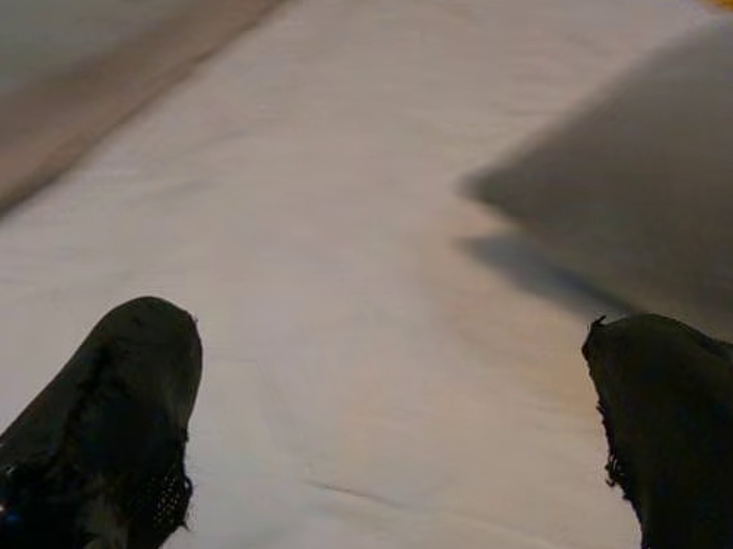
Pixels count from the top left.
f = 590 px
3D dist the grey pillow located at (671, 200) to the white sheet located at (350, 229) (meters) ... 0.237
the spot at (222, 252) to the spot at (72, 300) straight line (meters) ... 0.110
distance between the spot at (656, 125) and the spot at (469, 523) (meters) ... 0.234
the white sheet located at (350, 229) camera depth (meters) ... 0.466
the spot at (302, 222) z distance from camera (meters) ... 0.475
